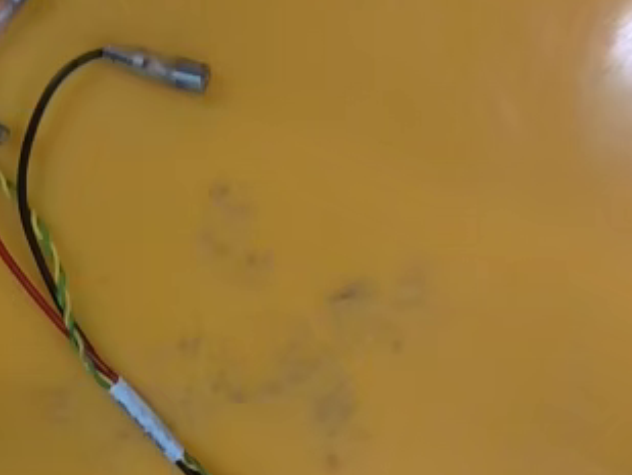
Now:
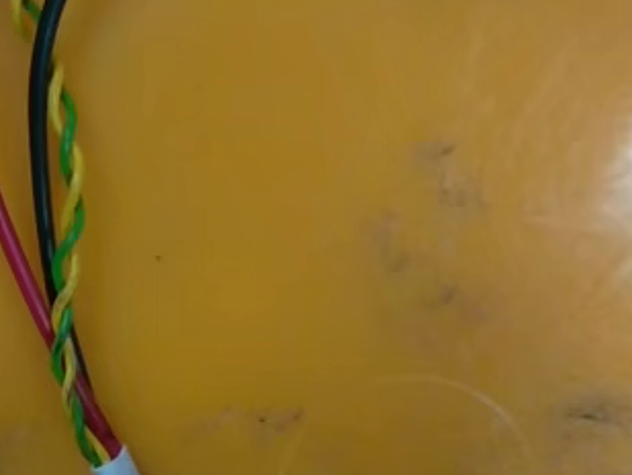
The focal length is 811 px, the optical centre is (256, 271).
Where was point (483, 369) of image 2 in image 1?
[281, 289]
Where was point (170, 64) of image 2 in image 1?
[82, 193]
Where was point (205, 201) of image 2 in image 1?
[119, 249]
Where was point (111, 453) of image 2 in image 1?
[114, 380]
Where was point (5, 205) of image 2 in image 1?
[29, 279]
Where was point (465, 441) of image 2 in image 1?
[286, 327]
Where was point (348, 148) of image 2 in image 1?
[176, 205]
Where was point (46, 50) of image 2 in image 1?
[24, 205]
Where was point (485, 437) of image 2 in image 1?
[296, 322]
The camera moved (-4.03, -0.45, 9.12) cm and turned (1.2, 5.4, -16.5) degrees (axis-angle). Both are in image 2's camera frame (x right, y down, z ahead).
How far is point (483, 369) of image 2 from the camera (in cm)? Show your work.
Same point in image 1: (281, 289)
Lens distortion: small
Without the rotation = (281, 289) rotated by (-1.2, -5.4, 16.5) degrees = (197, 301)
Parallax in x = 197 - 483 = -286 px
Pixels from centre = 197 - 256 = -59 px
Depth = (focal length * move right - pixels from centre * move ahead) / parallax = (811 * (-4.03) - (-59) * 9.12) / (-286) = (-3268.33 - (-538.08)) / (-286) = -2730.25 / (-286) = 9.5 cm
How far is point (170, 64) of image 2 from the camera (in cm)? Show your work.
Same point in image 1: (82, 193)
Lens distortion: small
Without the rotation = (82, 193) rotated by (-1.2, -5.4, 16.5) degrees = (30, 150)
Parallax in x = 30 - 170 = -140 px
Pixels from centre = 30 - 256 = -226 px
Depth = (focal length * move right - pixels from centre * move ahead) / parallax = (811 * (-4.03) - (-226) * 9.12) / (-140) = (-3268.33 - (-2061.12)) / (-140) = -1207.21 / (-140) = 8.6 cm
